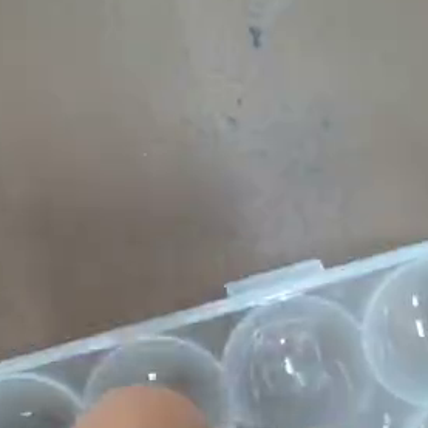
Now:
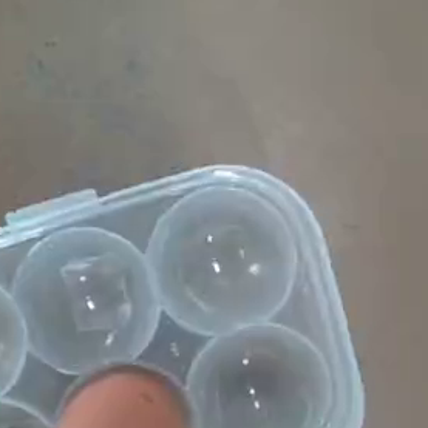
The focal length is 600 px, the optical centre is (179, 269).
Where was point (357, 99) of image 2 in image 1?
out of view
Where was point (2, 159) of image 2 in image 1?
[192, 218]
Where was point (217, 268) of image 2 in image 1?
[425, 333]
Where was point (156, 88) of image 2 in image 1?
[354, 145]
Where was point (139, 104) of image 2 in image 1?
[335, 161]
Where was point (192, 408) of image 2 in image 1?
out of view
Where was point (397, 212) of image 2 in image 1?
out of view
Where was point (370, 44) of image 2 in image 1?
out of view
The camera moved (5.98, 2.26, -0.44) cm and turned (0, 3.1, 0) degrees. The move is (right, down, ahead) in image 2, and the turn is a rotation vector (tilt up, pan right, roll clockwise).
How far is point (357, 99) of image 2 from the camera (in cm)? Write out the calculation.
In image 1: out of view, so can't triangulate
Depth ≈ 22.3 cm
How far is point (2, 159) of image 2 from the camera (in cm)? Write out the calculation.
In image 1: (192, 218)
Lens distortion: small
With the camera's turn undone = (192, 218) rotated by (0, -3.1, 0) degrees = (160, 218)
Parallax in x = 160 - 2 = 158 px
Pixels from centre = 160 - 179 = -19 px
Depth = (focal length * move right - pixels from centre * move ahead) / parallax = (600 * 5.98 - (-19) * (-0.44)) / 158 = (3588 - 8.36) / 158 = 3579.64 / 158 = 22.7 cm
